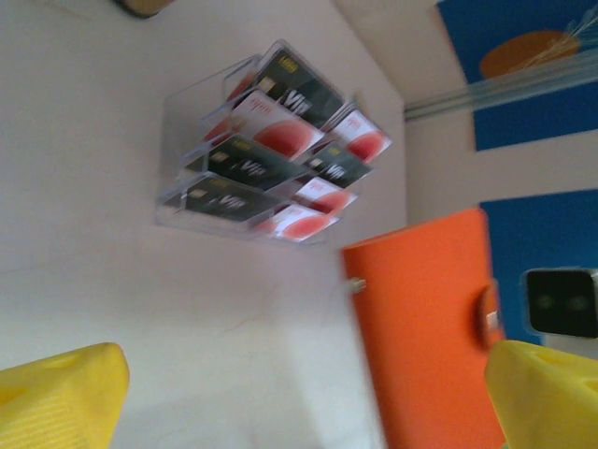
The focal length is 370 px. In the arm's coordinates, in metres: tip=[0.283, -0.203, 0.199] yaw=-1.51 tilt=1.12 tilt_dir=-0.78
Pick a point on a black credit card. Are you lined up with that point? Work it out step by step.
Black credit card: at (334, 164)
Going straight down, the gripper lands at: (15, 330)
Gap right in the picture ≈ 0.211 m
Gap up in the picture ≈ 0.138 m
Picture right, in the arm's axes = (cos(yaw), sin(yaw)) = (cos(-1.51), sin(-1.51)) = (0.061, -0.998)
Picture up, in the arm's axes = (-sin(yaw), cos(yaw)) = (0.998, 0.061)
Move = gap right × picture right + gap up × picture up = 0.211 × (0.061, -0.998) + 0.138 × (0.998, 0.061) = (0.151, -0.202) m
New position = tip + move = (0.283, -0.203) + (0.151, -0.202) = (0.434, -0.405) m
Distance to move = √(0.151² + (-0.202)²) = 0.252 m
Lined up (within 0.02 m)? 0.252 ≥ 0.02, so no
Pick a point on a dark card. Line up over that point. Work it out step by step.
Dark card: at (219, 196)
Going straight down, the gripper lands at: (15, 330)
Gap right in the picture ≈ 0.111 m
Gap up in the picture ≈ 0.092 m
Picture right, in the arm's axes = (cos(yaw), sin(yaw)) = (cos(-1.51), sin(-1.51)) = (0.061, -0.998)
Picture up, in the arm's axes = (-sin(yaw), cos(yaw)) = (0.998, 0.061)
Move = gap right × picture right + gap up × picture up = 0.111 × (0.061, -0.998) + 0.092 × (0.998, 0.061) = (0.099, -0.105) m
New position = tip + move = (0.283, -0.203) + (0.099, -0.105) = (0.382, -0.308) m
Distance to move = √(0.099² + (-0.105)²) = 0.144 m
Lined up to begin with (within 0.02 m)? 0.144 ≥ 0.02, so no
